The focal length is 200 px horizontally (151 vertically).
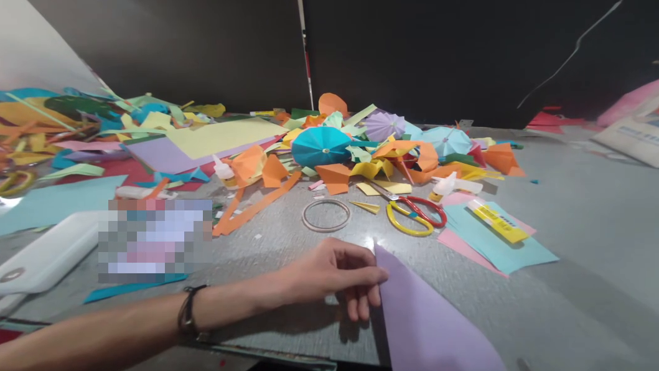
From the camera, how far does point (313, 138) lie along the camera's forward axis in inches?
17.01

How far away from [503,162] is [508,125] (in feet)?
5.151

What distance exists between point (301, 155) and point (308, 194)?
0.114m

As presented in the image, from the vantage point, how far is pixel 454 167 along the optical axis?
0.441 m

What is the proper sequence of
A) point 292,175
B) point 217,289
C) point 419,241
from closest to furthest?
point 217,289, point 419,241, point 292,175

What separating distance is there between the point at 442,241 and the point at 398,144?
0.248 m

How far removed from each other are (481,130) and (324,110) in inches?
23.11

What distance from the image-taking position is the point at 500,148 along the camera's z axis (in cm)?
50.5

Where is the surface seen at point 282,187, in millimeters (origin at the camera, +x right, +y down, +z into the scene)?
(-98, 6, 439)

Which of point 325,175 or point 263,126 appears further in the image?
point 263,126

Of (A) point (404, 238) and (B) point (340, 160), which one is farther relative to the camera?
(B) point (340, 160)

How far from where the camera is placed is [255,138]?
2.063 feet

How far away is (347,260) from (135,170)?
0.577 metres

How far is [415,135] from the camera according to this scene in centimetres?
56.2

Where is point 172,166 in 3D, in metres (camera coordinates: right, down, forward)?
(-0.381, -0.062, 0.523)

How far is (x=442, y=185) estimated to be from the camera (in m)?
0.349

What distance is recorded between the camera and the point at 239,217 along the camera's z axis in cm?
37.8

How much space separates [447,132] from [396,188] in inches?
10.49

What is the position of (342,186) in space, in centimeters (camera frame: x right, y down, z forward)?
(2.8, 0.2, 43.3)

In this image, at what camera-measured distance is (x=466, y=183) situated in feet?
1.356

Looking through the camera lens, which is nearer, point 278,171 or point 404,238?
point 404,238

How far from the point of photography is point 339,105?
0.699 m

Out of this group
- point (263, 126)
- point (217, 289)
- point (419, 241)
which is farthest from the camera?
point (263, 126)
